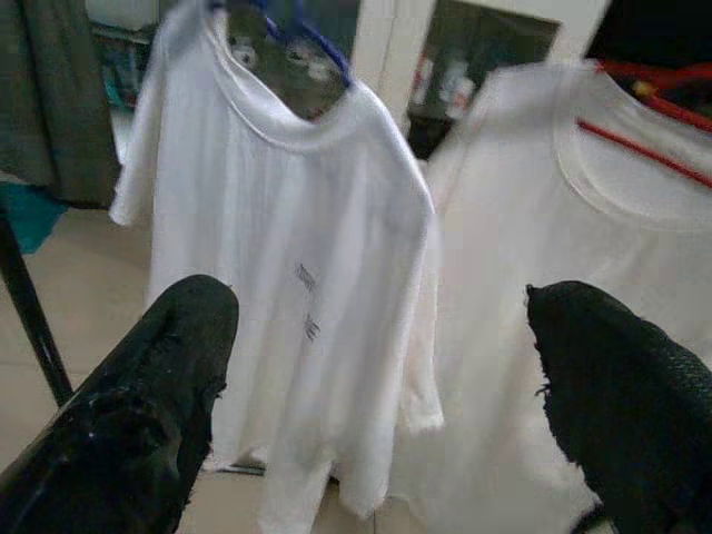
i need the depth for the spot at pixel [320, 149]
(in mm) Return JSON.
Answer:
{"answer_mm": 328}
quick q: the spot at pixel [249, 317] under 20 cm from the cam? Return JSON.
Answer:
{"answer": false}
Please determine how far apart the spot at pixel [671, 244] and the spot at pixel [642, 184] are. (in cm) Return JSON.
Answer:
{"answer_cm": 5.5}
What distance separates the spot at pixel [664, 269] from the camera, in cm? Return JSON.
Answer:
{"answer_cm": 37.6}
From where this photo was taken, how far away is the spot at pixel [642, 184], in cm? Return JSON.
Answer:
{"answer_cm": 37.9}
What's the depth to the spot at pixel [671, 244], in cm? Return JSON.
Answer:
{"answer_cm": 37.0}
